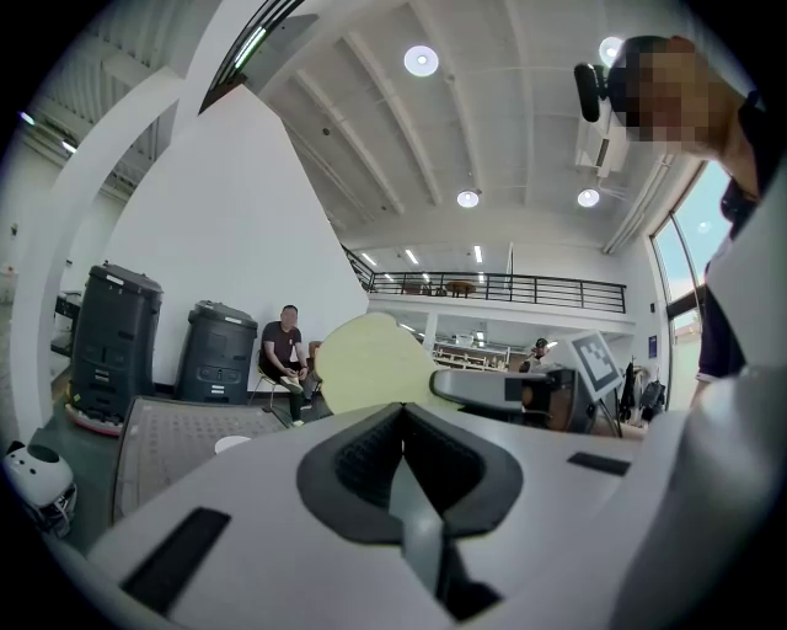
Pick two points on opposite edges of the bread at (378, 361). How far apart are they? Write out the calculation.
Actual size ~ 11.5 cm
Edge pixels: (316, 364), (431, 359)
Size in pixels = sqrt((431 - 316)**2 + (364 - 359)**2) = 115 px
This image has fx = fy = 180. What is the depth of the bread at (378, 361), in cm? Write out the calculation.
Depth = focal length * actual size / size in pixels = 180 * 11.5 / 115 = 18.0 cm
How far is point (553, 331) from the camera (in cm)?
449.4
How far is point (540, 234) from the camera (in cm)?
481.6
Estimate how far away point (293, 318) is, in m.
2.021
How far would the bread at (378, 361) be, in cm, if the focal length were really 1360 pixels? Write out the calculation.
Depth = focal length * actual size / size in pixels = 1360 * 11.5 / 115 = 136.0 cm
